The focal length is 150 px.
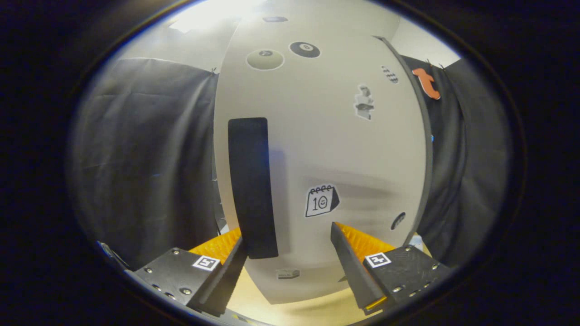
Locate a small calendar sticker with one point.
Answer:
(321, 201)

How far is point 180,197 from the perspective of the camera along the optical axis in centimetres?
70.0

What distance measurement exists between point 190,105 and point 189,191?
63.1 cm

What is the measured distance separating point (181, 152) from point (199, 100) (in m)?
0.414

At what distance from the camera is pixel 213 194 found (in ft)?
2.926

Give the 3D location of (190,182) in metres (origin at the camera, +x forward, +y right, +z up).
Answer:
(0.764, -0.645, -0.095)

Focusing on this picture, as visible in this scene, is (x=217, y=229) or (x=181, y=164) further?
(x=217, y=229)

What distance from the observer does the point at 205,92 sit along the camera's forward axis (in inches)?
29.70

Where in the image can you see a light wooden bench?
[317,312]

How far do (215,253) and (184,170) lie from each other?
88.3 centimetres

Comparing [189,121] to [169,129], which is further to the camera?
[189,121]

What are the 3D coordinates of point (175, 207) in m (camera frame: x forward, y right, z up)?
(0.661, -0.718, -0.269)

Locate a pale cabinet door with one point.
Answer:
(326, 149)

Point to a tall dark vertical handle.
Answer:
(251,185)

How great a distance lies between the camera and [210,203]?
0.879 m

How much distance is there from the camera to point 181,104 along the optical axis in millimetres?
643

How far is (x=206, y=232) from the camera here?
845 mm

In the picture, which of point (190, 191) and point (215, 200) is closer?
point (190, 191)

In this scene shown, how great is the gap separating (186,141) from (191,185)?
0.319m

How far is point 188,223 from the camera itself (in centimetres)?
73.8

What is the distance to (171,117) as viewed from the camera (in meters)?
0.609
